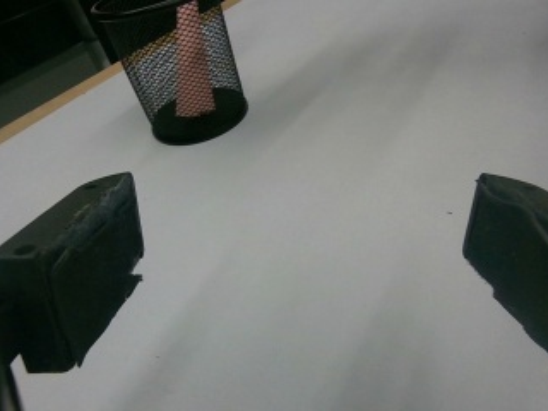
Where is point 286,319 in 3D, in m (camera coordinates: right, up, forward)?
(0.006, -0.050, 0.163)

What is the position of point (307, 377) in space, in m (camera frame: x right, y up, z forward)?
(0.013, -0.066, 0.143)

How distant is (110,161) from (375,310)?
235 millimetres

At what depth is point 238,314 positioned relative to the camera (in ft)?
0.558

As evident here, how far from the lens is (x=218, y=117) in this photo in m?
0.286

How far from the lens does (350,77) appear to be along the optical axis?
0.327m

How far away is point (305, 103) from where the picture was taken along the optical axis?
307 mm

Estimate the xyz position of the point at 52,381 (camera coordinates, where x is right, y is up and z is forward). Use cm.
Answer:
(-9.7, -7.7, 16.3)

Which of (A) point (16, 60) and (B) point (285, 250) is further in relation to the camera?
(A) point (16, 60)

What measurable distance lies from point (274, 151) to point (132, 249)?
180 mm

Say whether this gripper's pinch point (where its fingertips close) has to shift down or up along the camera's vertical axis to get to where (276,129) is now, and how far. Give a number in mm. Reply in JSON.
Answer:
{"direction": "up", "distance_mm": 60}

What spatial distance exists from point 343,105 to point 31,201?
24.7 centimetres

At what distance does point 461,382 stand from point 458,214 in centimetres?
8.8

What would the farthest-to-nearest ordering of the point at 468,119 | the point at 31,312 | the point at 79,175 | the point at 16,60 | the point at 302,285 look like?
the point at 16,60 → the point at 79,175 → the point at 468,119 → the point at 302,285 → the point at 31,312

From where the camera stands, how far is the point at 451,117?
256mm

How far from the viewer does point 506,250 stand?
0.077m

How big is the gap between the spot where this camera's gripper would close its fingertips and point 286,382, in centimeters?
7.4

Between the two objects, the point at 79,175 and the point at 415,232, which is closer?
the point at 415,232

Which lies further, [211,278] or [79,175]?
[79,175]

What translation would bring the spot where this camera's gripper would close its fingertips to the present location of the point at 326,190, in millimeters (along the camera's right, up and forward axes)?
(20, 11, 111)

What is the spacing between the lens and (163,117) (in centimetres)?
28.0

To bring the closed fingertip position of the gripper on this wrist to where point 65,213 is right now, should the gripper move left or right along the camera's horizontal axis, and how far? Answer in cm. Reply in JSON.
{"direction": "left", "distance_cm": 5.5}

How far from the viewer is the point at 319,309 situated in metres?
0.164

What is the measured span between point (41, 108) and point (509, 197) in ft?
1.731

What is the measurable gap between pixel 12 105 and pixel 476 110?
1.815 metres

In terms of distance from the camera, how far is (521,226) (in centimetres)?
7.3

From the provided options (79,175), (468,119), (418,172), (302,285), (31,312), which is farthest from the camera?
(79,175)
